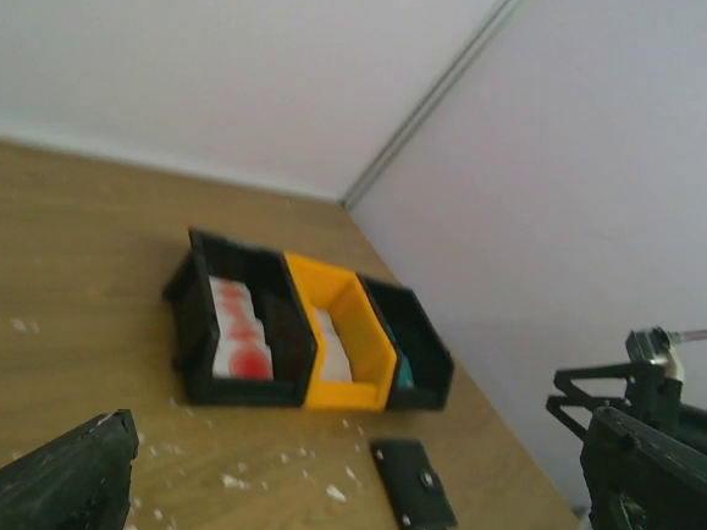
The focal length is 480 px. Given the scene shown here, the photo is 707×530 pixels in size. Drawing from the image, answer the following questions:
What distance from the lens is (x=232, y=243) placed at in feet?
1.728

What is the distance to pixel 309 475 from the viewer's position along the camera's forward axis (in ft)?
1.537

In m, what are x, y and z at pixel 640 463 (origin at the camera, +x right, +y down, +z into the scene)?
(0.045, 0.031, 0.075)

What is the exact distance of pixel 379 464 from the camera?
1.747 ft

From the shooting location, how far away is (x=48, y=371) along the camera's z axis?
14.91 inches

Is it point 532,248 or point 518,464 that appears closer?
point 518,464

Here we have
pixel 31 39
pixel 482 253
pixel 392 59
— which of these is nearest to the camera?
pixel 31 39

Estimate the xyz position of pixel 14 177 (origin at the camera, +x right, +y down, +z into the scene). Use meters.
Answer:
(-0.356, -0.092, 0.497)

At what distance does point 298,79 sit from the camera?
0.735 m

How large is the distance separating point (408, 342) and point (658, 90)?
0.532 metres

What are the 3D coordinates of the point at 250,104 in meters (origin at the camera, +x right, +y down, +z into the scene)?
(-0.155, -0.242, 0.721)

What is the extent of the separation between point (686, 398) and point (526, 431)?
0.801 feet

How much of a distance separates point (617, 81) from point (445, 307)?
1.543 feet

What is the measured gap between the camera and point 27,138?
0.561 m

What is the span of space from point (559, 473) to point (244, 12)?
0.837 metres

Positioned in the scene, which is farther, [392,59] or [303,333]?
[392,59]

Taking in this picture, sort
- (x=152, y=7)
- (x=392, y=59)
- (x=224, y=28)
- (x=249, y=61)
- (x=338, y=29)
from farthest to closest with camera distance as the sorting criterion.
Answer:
(x=392, y=59) → (x=338, y=29) → (x=249, y=61) → (x=224, y=28) → (x=152, y=7)

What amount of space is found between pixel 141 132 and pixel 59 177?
0.146 metres

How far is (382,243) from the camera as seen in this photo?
1.007 meters

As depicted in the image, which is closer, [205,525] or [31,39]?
[205,525]

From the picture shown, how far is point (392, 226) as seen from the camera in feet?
3.261

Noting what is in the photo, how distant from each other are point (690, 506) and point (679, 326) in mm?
763

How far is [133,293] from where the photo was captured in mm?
489
